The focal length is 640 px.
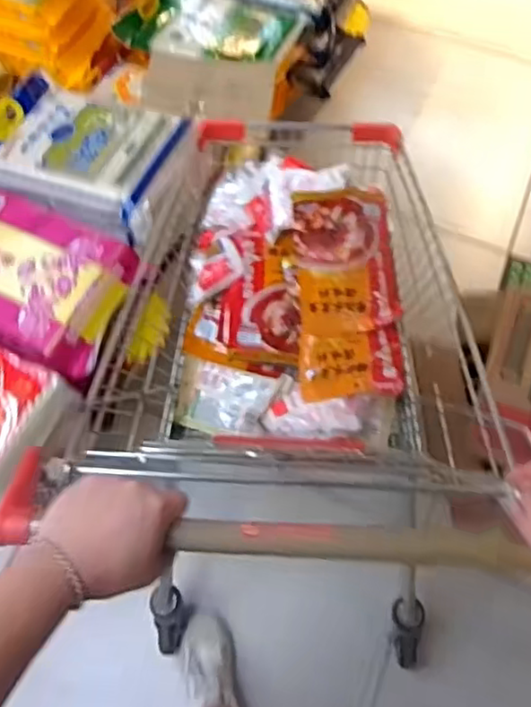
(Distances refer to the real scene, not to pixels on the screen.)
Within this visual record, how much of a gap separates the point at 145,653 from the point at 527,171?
151.9 cm

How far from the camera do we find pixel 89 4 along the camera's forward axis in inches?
53.75

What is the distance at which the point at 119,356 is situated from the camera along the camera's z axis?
811 mm

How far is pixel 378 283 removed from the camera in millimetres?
1077

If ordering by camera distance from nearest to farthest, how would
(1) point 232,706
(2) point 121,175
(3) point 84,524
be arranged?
(3) point 84,524
(2) point 121,175
(1) point 232,706

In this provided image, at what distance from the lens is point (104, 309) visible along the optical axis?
1.088m

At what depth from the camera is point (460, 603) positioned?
1.322m

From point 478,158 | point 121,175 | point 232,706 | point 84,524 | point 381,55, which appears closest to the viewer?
point 84,524

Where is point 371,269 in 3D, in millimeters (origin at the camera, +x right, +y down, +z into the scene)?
(180, -150, 1071)

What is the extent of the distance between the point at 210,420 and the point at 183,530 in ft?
1.730

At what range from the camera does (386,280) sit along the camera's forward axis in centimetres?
108.5

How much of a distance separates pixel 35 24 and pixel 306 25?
0.649 meters

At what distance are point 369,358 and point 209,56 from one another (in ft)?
2.753

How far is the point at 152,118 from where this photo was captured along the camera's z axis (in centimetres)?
113.2

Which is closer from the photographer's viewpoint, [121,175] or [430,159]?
[121,175]

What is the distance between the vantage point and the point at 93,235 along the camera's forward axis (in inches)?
43.45

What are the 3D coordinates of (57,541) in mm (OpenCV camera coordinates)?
(-160, 138, 524)

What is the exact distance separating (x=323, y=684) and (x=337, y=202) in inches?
37.18

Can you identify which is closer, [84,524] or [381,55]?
[84,524]

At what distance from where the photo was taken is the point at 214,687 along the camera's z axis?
1237mm

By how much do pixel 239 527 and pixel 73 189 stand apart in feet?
2.505

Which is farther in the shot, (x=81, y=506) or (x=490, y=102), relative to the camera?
(x=490, y=102)

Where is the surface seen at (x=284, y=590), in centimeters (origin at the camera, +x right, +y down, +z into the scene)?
(4.0, 46.7, 140.9)
